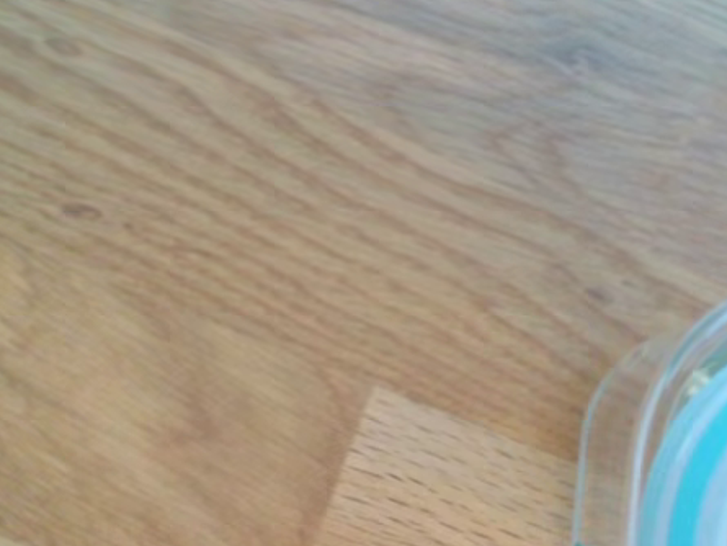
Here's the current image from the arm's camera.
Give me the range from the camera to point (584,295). About 21.4 centimeters
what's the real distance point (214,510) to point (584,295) About 9.1 centimeters
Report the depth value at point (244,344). About 19.5 centimeters
